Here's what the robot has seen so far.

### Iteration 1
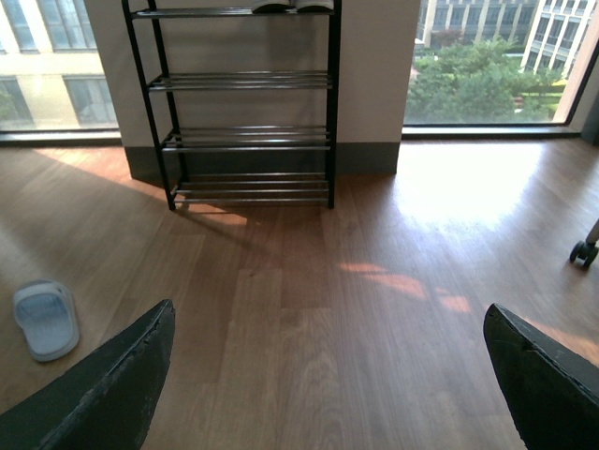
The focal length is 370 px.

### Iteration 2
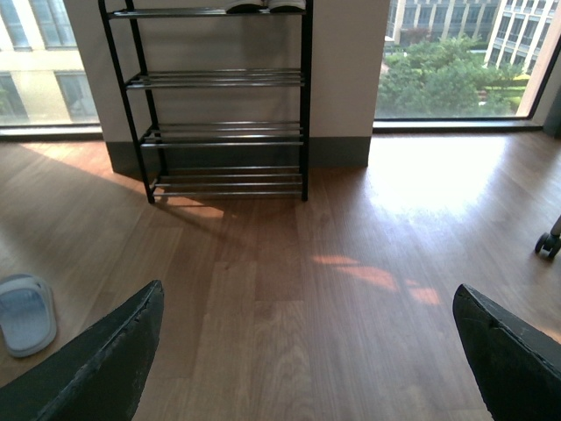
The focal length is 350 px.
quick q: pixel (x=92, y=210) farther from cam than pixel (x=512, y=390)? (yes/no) yes
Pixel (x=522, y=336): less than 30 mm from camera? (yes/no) no
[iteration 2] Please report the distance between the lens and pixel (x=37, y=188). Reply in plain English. Looking through the camera, pixel (x=37, y=188) is about 1192 mm away.
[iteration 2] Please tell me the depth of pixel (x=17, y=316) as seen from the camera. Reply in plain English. The camera sees pixel (x=17, y=316) at a depth of 712 mm.
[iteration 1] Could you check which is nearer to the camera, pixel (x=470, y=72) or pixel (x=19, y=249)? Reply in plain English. Comparing pixel (x=470, y=72) with pixel (x=19, y=249), the nearer to the camera is pixel (x=19, y=249).
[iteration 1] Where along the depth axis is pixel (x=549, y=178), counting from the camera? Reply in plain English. The depth of pixel (x=549, y=178) is 1324 mm.
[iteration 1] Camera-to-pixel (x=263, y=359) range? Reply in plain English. Pixel (x=263, y=359) lies at roughly 680 mm from the camera.
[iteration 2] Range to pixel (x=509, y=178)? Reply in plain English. The camera sees pixel (x=509, y=178) at a depth of 1248 mm.
